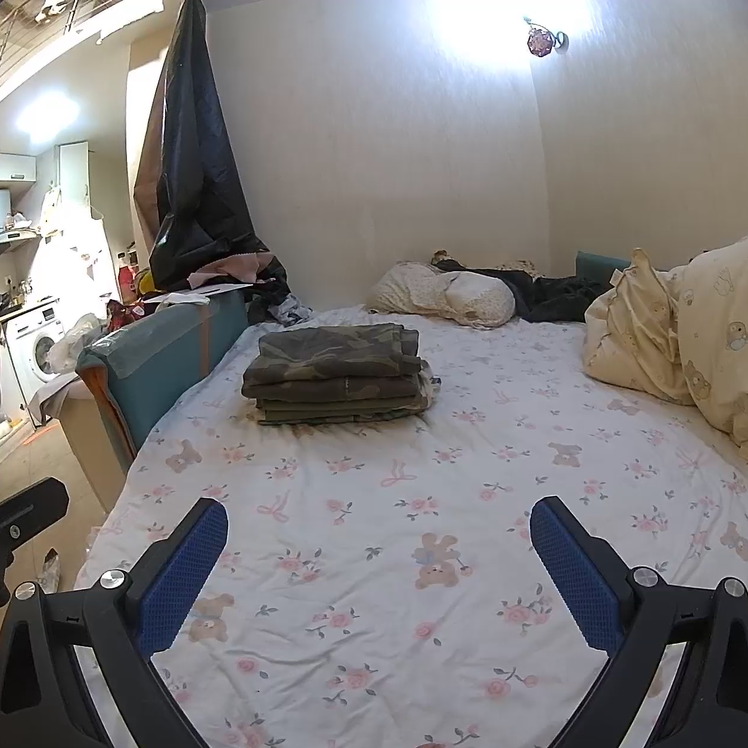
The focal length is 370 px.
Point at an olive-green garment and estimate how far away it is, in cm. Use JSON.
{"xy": [328, 351], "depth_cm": 60.5}
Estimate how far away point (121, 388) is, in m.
0.488
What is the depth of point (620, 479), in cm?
40.7
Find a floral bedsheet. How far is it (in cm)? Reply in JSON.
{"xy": [378, 609], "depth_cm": 30.5}
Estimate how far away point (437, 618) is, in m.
0.290
